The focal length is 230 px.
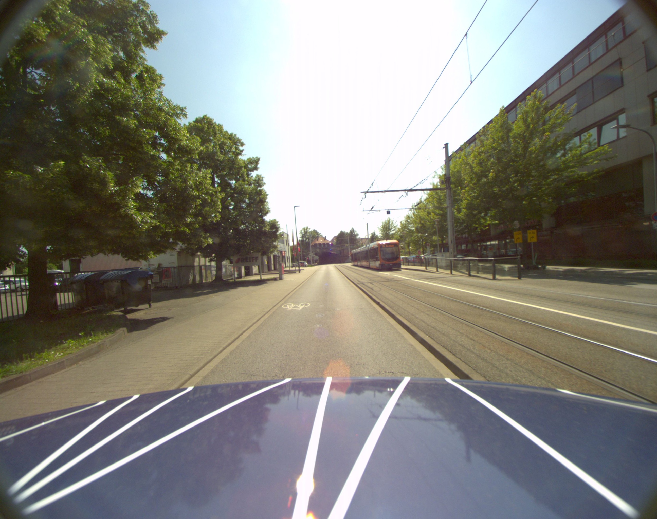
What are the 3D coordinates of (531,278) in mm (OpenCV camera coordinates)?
(11344, 938, 12968)

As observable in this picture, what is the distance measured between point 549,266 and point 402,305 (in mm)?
20962

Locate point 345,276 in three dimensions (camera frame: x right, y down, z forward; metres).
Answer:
(1.54, 1.40, 22.03)

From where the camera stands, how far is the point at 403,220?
39809 mm

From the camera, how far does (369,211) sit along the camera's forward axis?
16.7 meters

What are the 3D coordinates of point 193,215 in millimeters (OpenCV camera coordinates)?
(-4432, -1508, 7500)

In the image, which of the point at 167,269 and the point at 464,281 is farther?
the point at 167,269

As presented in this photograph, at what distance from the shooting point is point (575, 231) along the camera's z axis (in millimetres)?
18617

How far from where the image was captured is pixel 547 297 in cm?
717

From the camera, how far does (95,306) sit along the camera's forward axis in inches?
331

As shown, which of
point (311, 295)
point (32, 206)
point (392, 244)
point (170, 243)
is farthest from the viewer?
point (392, 244)

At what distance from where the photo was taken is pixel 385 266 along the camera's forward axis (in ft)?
76.9

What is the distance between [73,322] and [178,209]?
14.1 ft

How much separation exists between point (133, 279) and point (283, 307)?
5206mm

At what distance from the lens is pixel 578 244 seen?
727 inches

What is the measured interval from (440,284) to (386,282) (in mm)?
3454

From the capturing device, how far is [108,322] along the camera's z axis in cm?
641

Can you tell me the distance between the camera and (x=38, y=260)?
252 inches

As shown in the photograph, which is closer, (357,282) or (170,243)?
(170,243)

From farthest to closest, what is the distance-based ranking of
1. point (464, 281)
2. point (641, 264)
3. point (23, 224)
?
point (641, 264)
point (464, 281)
point (23, 224)

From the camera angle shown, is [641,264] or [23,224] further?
[641,264]

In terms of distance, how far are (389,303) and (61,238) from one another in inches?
323

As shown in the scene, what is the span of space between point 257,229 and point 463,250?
30091 mm
